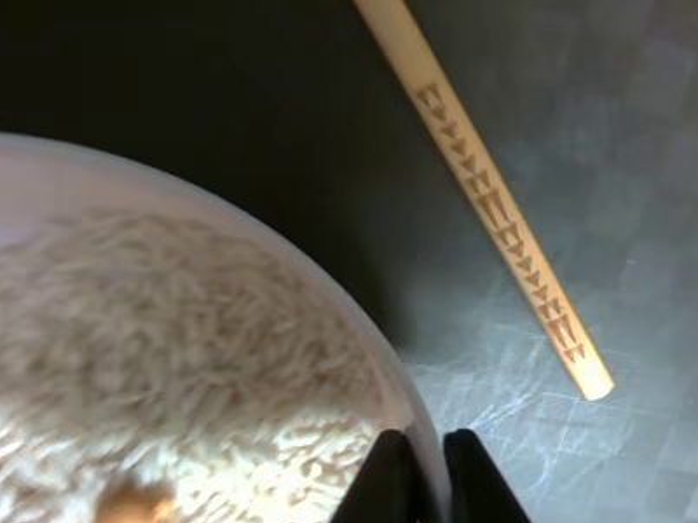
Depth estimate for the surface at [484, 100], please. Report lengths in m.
0.102
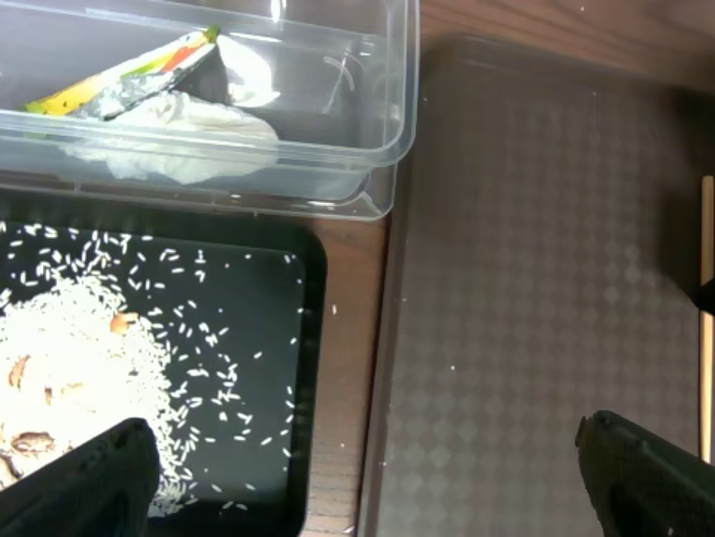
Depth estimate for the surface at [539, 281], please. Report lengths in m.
0.349
